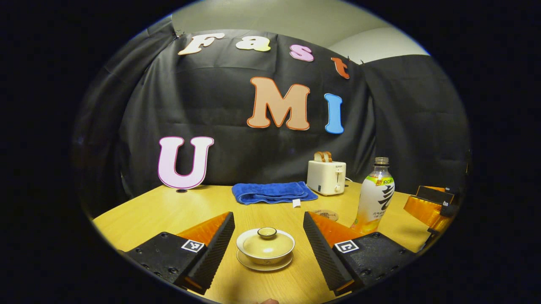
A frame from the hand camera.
Q: From where this photo was taken, how far away is the pale lidded teacup? Use cm.
A: Approximately 12.2 cm
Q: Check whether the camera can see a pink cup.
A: No
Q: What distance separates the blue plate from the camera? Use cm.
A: I can't tell, because I don't see any blue plate.
Q: white toaster visible?
A: Yes
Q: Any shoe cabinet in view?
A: No
